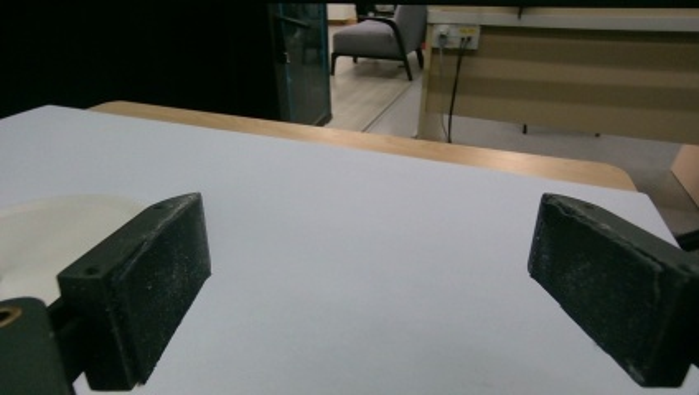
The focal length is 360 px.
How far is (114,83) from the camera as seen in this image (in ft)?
3.985

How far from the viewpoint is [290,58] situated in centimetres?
163.2

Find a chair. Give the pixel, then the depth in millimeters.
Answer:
[375,37], 2979 millimeters

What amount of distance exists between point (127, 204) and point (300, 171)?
0.156 metres

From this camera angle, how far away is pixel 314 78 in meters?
1.941

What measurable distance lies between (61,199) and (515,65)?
4.509ft

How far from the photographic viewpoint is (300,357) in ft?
0.618

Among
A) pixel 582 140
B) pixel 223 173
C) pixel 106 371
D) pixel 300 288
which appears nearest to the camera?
pixel 106 371

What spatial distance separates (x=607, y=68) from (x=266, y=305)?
139.6 cm

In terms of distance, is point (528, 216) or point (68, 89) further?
point (68, 89)

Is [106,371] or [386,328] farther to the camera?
[386,328]

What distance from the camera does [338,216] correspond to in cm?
29.6

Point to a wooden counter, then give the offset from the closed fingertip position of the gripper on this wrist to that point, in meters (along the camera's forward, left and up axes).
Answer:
(567, 68), offset (1.098, -0.741, 0.452)

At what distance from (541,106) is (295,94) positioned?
42.68 inches

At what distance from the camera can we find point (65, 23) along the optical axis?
1045mm

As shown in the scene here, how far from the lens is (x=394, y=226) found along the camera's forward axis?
281 millimetres

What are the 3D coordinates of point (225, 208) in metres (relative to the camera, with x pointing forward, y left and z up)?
(0.314, 0.108, -0.009)

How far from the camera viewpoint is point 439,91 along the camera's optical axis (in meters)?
1.447

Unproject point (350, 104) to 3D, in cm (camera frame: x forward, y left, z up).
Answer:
(262.9, -1.8, 69.0)
